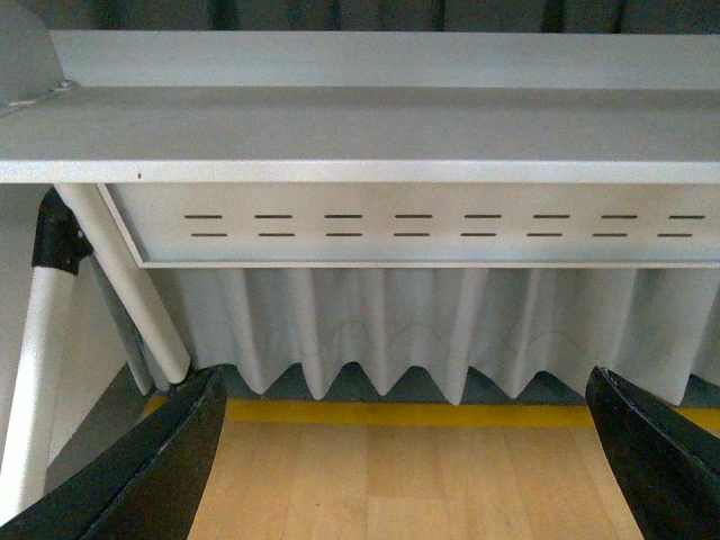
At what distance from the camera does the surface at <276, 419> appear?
80.2 centimeters
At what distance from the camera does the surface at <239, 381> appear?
85.1 centimeters
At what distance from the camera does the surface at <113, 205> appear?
50.7 centimeters
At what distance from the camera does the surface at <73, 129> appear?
43.8 centimeters
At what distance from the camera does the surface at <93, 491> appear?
6.5 centimeters
